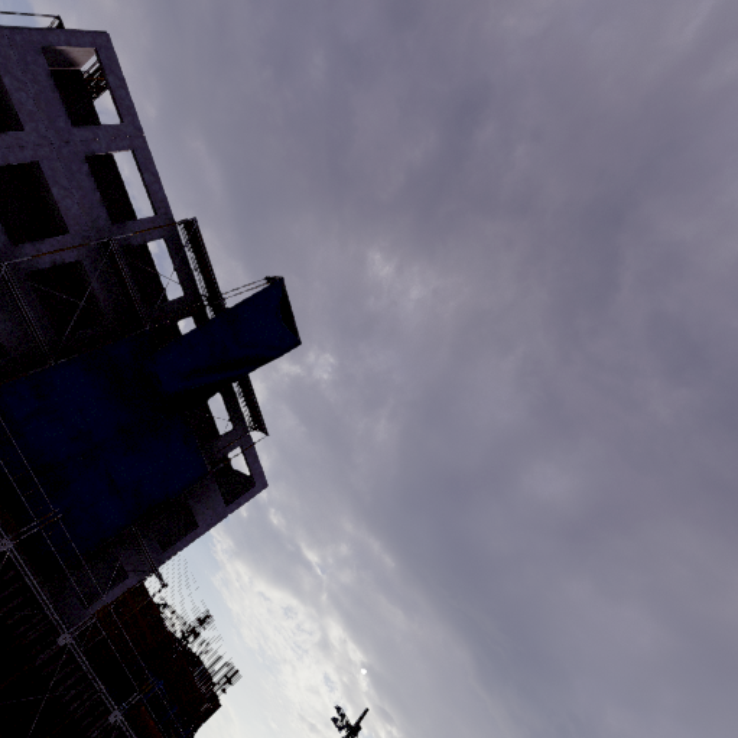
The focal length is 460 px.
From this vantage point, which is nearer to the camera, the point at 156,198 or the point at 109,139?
the point at 109,139

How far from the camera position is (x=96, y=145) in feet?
65.3

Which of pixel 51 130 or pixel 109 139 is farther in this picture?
pixel 109 139

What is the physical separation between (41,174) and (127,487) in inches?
565

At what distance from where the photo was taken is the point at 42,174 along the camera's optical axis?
18724mm

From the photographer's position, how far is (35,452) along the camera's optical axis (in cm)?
1783

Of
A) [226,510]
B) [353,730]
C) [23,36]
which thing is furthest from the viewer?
[353,730]

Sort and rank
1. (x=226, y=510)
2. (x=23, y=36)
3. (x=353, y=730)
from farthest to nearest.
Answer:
(x=353, y=730) → (x=226, y=510) → (x=23, y=36)

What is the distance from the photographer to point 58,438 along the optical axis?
1837 cm

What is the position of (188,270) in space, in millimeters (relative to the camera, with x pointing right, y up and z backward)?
(-9148, 4981, -23524)

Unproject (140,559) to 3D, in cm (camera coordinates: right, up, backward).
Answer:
(-1145, -968, -2312)

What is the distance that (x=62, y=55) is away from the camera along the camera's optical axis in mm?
20570

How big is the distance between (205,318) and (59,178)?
8.63 m

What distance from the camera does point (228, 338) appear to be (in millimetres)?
23334

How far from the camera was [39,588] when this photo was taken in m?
14.2

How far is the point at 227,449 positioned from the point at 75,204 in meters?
14.2

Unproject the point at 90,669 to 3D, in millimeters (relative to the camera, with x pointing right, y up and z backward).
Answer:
(-9431, -10256, -15512)

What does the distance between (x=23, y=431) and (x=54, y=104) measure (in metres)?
13.2

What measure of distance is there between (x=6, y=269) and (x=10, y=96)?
694 cm

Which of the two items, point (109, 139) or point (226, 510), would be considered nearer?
point (109, 139)

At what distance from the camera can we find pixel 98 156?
77.3ft

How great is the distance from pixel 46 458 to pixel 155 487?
481 cm

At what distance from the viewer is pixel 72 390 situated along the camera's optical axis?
1859 cm
